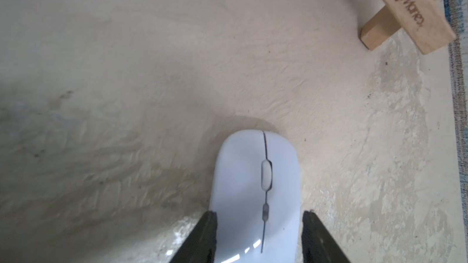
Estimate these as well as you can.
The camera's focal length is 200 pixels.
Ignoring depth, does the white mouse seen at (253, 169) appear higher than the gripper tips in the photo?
Yes.

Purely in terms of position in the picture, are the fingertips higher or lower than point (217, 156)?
In the picture, the fingertips appear lower than point (217, 156).

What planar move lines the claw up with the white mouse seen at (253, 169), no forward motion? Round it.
0.00 m to the left and 0.01 m up, then it's aligned.

